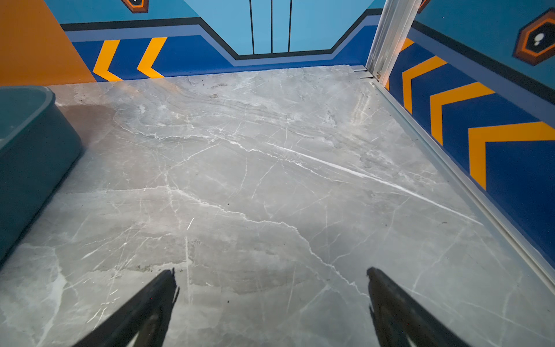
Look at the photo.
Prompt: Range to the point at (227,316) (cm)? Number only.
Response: 14.3

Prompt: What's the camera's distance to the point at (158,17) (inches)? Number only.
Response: 13.3

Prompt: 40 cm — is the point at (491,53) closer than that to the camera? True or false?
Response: True.

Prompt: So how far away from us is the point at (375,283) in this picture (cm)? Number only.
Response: 8.8

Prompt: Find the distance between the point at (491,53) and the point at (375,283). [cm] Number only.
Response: 33.2

